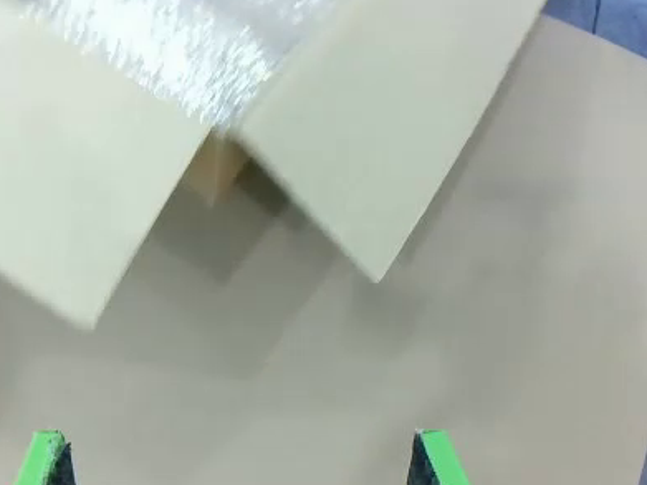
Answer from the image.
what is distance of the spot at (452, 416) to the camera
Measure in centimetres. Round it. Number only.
43
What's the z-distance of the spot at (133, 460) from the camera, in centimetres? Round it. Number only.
41
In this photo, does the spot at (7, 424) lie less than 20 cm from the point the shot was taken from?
no
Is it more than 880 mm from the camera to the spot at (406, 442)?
no
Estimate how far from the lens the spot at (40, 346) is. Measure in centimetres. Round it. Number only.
42
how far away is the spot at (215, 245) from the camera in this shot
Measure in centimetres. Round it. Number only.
45
